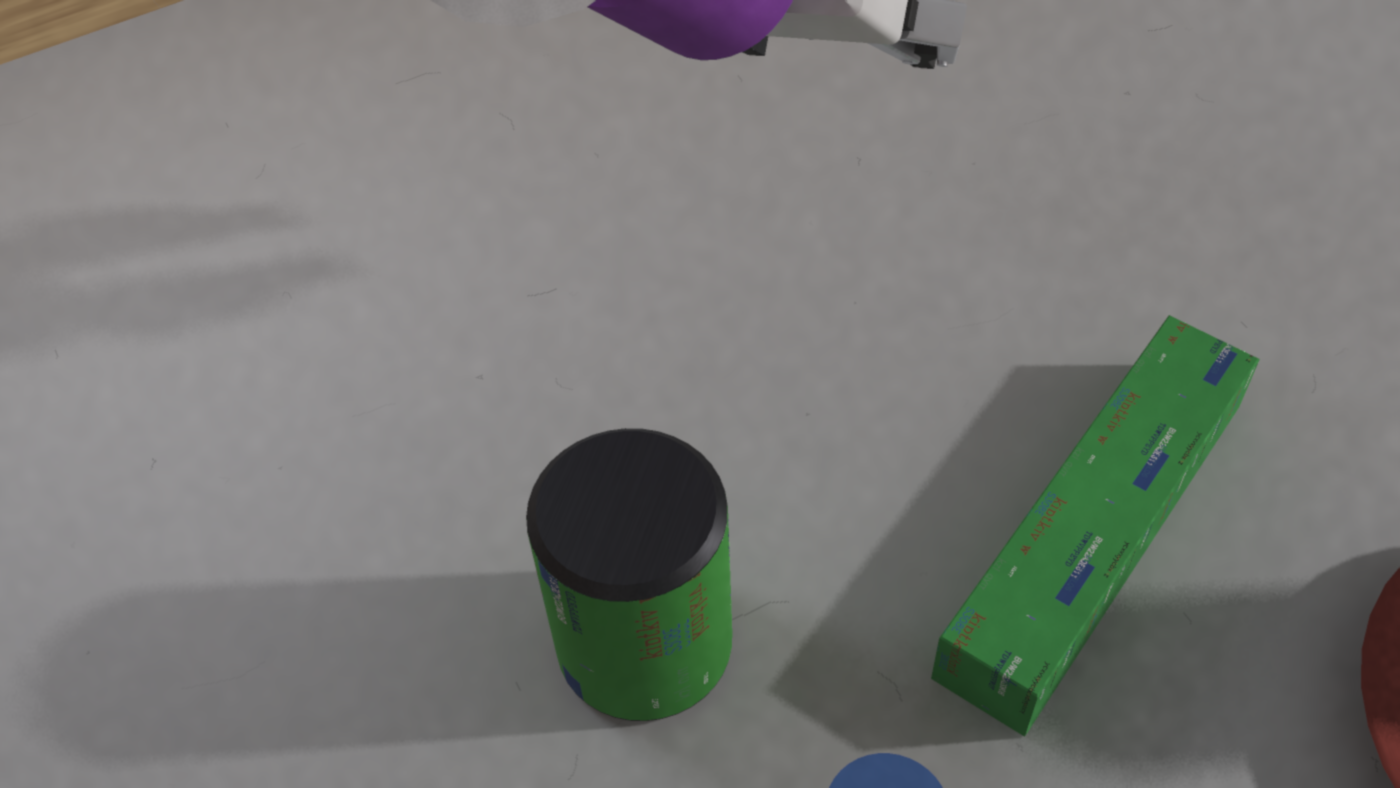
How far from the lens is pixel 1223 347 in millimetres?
685

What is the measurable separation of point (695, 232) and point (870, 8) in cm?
24.6

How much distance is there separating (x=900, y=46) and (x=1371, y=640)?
0.302m

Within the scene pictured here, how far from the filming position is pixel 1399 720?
602 millimetres

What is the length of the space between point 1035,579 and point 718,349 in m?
0.200

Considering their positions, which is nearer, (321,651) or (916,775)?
(916,775)

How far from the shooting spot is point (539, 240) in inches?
31.00

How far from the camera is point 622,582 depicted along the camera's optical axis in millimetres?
544

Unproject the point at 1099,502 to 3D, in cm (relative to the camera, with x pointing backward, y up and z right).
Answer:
(-64.0, -4.5, 16.6)

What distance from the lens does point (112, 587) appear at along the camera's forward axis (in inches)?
26.62

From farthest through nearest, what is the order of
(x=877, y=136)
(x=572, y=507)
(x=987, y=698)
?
(x=877, y=136) > (x=987, y=698) > (x=572, y=507)

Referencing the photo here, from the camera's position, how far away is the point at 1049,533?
63.2 cm

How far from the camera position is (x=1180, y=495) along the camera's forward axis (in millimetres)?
679

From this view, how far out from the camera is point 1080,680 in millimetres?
635

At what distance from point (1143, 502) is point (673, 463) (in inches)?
8.10

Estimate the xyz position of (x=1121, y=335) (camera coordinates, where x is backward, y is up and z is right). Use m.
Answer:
(-0.739, 0.028, 0.202)

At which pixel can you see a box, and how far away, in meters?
[1091,525], 0.634 meters

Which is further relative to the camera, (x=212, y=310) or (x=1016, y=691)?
(x=212, y=310)
